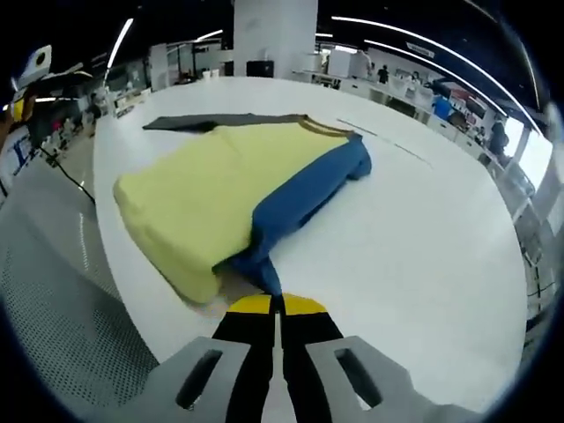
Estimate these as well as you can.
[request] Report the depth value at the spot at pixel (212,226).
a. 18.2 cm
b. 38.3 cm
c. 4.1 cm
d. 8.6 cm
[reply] a. 18.2 cm
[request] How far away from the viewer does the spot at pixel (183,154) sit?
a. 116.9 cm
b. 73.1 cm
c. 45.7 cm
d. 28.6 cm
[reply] d. 28.6 cm
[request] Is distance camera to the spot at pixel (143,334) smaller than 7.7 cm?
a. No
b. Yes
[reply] a. No
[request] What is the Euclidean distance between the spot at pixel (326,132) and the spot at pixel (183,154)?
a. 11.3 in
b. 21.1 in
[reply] a. 11.3 in
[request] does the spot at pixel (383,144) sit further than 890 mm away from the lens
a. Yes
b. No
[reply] b. No
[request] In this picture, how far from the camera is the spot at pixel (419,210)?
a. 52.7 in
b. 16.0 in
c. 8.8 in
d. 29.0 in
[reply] c. 8.8 in
